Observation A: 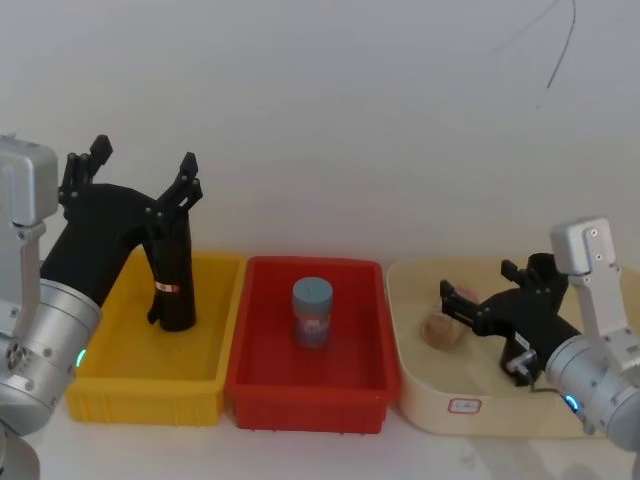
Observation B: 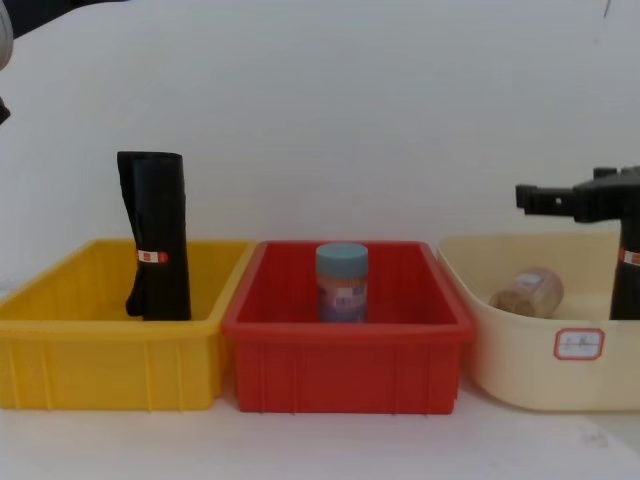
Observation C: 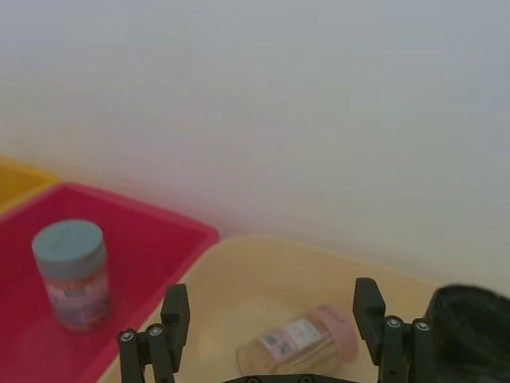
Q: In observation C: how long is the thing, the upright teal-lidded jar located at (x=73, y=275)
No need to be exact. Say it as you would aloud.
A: nine centimetres
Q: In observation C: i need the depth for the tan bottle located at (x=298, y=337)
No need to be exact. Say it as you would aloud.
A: twenty-four centimetres
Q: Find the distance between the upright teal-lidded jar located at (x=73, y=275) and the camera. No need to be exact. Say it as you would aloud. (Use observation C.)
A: twenty-eight centimetres
